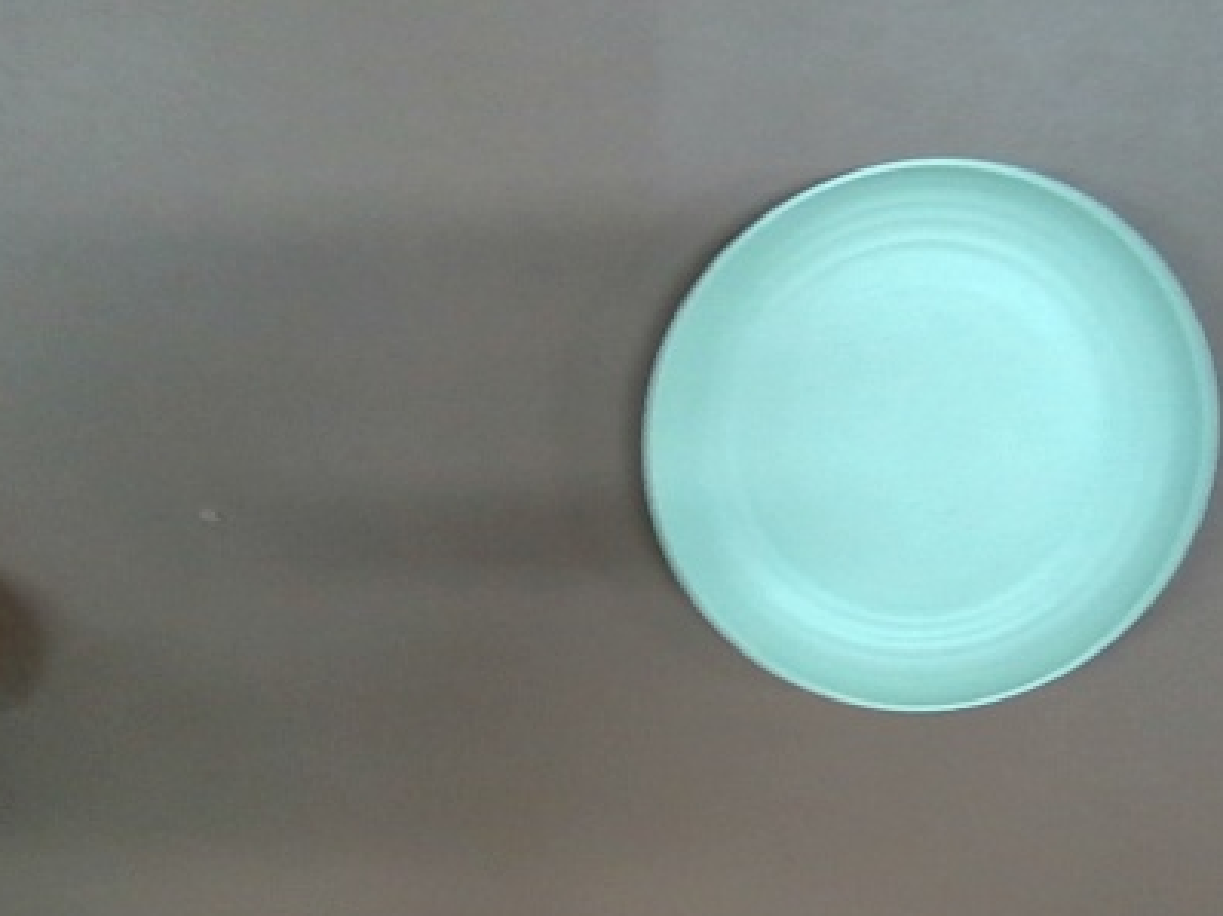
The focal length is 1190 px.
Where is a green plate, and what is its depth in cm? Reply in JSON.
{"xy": [930, 421], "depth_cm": 48.2}
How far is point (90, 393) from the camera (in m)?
0.51
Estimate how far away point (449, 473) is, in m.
0.51
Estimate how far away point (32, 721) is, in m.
0.57
